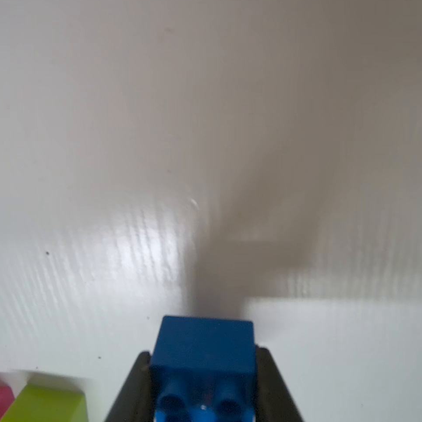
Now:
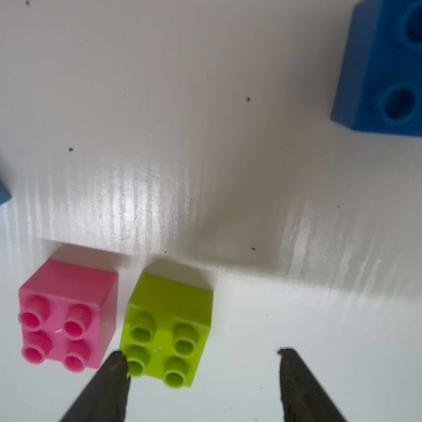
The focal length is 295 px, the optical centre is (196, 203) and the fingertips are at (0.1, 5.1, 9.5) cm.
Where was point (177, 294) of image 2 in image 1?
[44, 406]
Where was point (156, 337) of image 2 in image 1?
out of view
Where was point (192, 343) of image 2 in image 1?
out of view
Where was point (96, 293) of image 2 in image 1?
out of view
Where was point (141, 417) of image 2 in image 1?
out of view
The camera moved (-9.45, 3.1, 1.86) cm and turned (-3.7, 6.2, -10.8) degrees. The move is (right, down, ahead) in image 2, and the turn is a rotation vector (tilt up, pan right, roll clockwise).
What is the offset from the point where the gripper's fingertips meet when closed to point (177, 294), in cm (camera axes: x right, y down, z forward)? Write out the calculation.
Match in image 1: (44, 406)
Lens distortion: small
With the camera's turn undone = (44, 406) rotated by (3.7, -6.2, 10.8) degrees = (-27, 357)
Shift in x = -27 - 177 = -204 px
Pixels from centre = -27 - 196 = -223 px
Depth = (focal length * move right - pixels from centre * move ahead) / shift = (295 * (-9.45) - (-223) * 1.86) / (-204) = (-2787.75 - (-414.78)) / (-204) = -2372.97 / (-204) = 11.6 cm
Right of the camera ~ -0.8 cm
Down from the camera ~ 3.4 cm
From the fingertips = (right, down, depth) - fingertips = (-0.8, 3.4, 11.6) - (0.1, 5.1, 9.5) = (-0.9, -1.7, 2.1) cm
Between the fingers? no
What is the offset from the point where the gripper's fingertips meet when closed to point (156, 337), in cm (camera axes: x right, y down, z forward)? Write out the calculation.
Match in image 1: out of view, so can't triangulate
Depth ~ 11.4 cm
Right of the camera ~ -1.6 cm
Down from the camera ~ 4.8 cm
From the fingertips = (right, down, depth) - fingertips = (-1.6, 4.8, 11.4) - (0.1, 5.1, 9.5) = (-1.7, -0.3, 1.9) cm
Between the fingers? no
